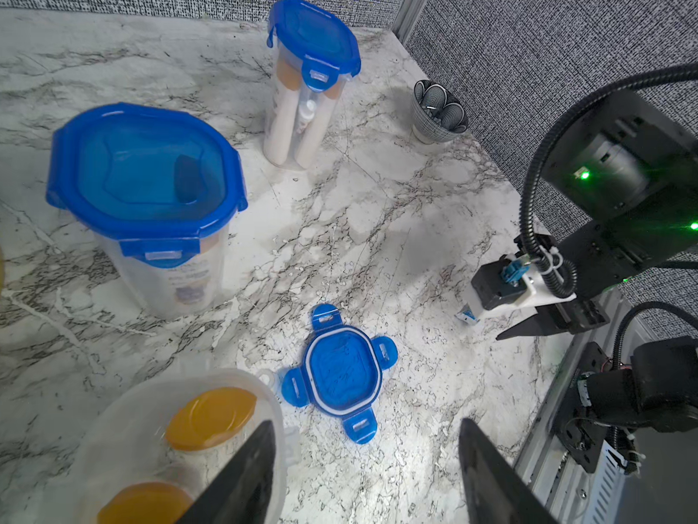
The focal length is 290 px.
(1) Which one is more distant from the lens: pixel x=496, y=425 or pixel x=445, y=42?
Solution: pixel x=445, y=42
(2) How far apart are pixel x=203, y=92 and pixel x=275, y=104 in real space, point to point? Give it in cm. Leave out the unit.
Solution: 12.7
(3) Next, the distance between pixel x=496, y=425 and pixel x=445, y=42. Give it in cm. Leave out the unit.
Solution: 72.7
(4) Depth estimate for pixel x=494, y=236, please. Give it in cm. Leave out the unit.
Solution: 49.5
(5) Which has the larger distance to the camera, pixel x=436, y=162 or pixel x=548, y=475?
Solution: pixel x=436, y=162
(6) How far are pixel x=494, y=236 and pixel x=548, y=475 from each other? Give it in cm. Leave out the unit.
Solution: 32.2
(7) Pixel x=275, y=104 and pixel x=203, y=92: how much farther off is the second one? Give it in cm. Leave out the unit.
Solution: 6.2
